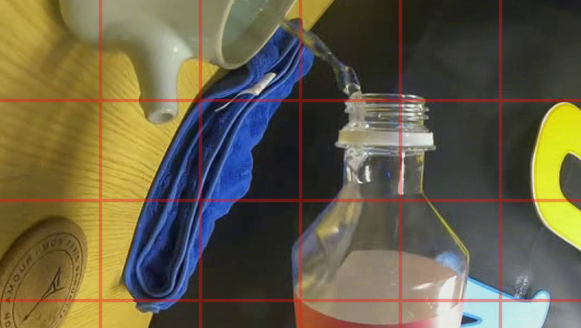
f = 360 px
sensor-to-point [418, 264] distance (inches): 3.5
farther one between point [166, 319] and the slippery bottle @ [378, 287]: point [166, 319]
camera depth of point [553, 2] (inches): 19.3
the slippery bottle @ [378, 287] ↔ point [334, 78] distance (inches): 19.3
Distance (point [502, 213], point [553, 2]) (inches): 19.9
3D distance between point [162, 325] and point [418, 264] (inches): 19.5
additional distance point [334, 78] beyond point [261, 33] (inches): 16.7
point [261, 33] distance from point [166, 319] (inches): 19.5
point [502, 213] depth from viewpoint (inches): 19.8
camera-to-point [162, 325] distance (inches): 17.9
